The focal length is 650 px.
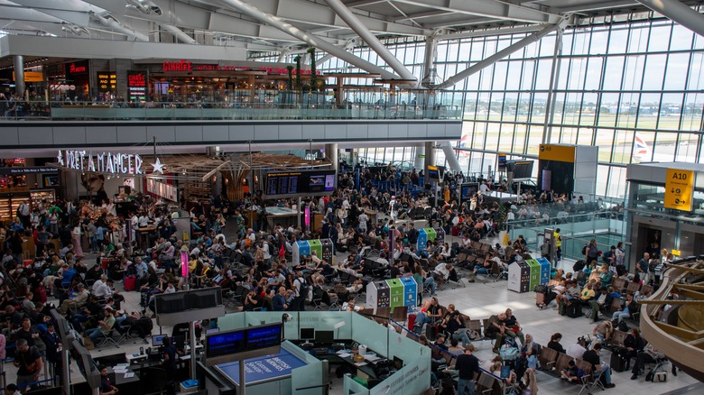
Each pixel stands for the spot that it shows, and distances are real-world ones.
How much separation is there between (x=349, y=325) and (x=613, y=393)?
547cm

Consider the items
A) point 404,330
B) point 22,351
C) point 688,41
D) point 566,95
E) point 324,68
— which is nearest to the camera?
point 22,351

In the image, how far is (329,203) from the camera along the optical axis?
2873cm

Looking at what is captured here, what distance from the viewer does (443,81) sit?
45.0m

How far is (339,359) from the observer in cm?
1335

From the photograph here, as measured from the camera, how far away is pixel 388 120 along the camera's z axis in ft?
114

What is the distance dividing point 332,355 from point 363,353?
2.09ft

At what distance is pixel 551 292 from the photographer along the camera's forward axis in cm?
1809

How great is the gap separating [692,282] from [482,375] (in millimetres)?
6041

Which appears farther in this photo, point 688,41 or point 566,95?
point 566,95

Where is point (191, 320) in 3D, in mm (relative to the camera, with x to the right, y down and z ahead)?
(-2655, 2042, 10820)

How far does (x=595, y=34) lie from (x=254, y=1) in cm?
1913

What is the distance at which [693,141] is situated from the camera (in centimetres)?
3569

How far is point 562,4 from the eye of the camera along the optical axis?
3531 cm

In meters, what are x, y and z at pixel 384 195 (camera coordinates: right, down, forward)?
(1.67, -0.11, 33.09)

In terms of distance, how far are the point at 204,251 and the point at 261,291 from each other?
226 inches

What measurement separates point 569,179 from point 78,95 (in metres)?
22.5

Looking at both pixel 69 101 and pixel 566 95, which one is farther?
pixel 566 95

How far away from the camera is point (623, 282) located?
59.7 ft

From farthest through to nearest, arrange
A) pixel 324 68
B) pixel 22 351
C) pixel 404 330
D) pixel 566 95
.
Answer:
pixel 324 68, pixel 566 95, pixel 404 330, pixel 22 351

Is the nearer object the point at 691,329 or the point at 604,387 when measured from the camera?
the point at 691,329

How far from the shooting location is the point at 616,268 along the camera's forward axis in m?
19.5

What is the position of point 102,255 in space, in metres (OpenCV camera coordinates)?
(-7.91, 1.84, 20.69)
